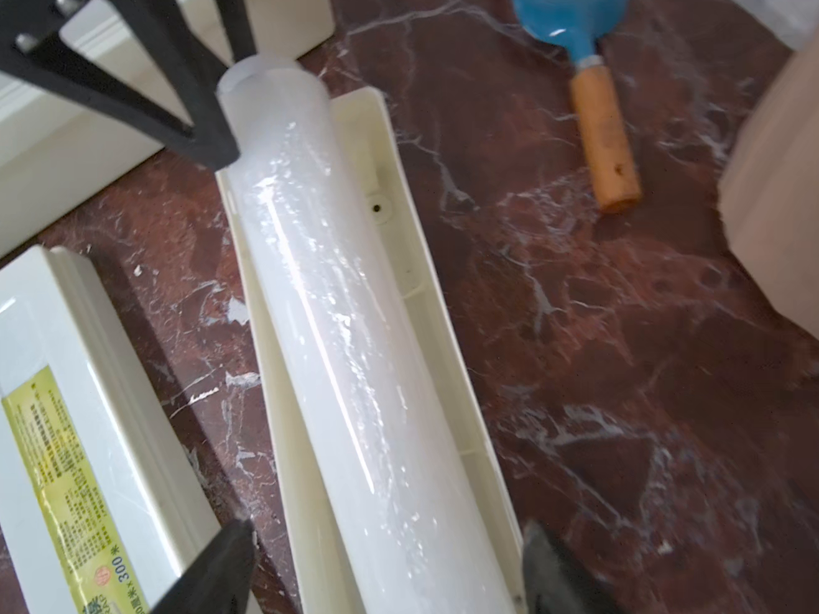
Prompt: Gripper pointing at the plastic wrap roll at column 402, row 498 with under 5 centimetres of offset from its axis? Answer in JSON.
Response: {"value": true}

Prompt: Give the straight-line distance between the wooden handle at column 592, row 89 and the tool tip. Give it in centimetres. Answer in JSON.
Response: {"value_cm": 25.2}

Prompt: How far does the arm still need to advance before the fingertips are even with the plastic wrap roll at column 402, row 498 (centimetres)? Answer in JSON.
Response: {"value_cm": 3.9}

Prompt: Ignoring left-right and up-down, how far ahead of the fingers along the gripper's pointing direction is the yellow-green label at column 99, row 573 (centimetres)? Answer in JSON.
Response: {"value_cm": 5.9}

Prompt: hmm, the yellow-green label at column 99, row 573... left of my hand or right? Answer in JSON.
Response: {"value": "left"}

